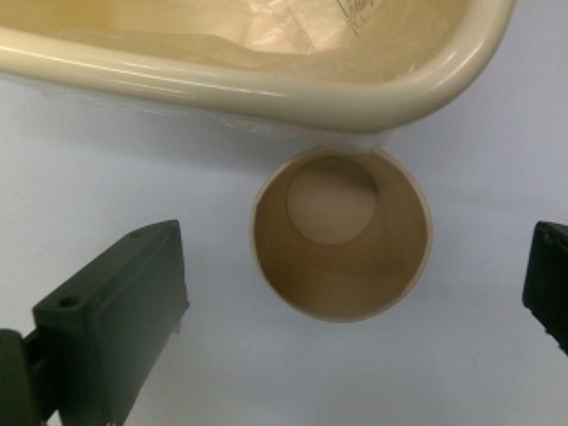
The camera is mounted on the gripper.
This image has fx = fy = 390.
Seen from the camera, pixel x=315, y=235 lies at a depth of 23.1 centimeters.
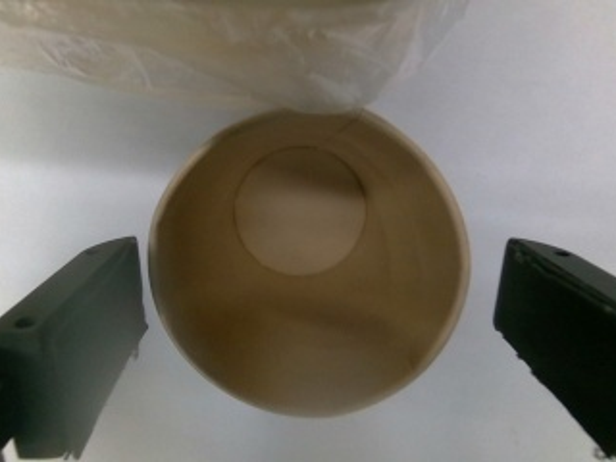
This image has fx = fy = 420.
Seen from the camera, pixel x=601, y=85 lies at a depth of 16.7 centimeters.
